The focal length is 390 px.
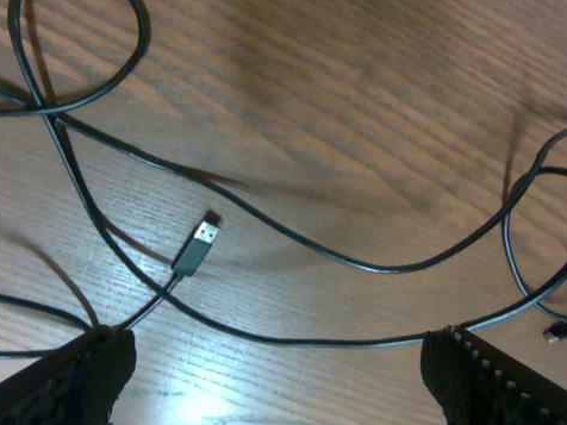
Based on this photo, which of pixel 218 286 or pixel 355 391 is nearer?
pixel 218 286

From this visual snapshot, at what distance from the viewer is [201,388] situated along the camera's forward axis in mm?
277

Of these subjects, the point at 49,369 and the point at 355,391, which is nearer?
the point at 49,369

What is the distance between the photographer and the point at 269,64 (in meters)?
0.234

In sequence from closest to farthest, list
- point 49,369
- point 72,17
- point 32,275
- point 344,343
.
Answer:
point 49,369
point 72,17
point 32,275
point 344,343

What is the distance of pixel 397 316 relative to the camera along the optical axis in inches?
11.19

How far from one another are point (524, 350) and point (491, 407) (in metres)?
0.283

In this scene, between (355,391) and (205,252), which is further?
(355,391)

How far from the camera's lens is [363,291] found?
27.6 cm

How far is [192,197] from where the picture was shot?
0.246 m

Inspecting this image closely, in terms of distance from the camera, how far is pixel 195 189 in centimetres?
24.5

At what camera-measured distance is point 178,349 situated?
0.268 metres

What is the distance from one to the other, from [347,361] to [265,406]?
7.0cm

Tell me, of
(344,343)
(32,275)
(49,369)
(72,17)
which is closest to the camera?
(49,369)

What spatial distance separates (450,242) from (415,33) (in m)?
0.142

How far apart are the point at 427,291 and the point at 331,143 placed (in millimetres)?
130

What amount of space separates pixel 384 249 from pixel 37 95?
0.237 meters

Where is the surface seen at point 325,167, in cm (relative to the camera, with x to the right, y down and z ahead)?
(2.7, -2.9, 25.3)

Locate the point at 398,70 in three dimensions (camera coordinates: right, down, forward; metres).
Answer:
(0.073, -0.090, 0.245)

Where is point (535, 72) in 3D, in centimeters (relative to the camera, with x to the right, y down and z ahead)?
(16.8, -9.4, 25.7)

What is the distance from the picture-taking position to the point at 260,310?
10.59 inches

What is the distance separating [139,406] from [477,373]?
26.3 centimetres

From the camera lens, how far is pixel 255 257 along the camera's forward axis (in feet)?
0.853
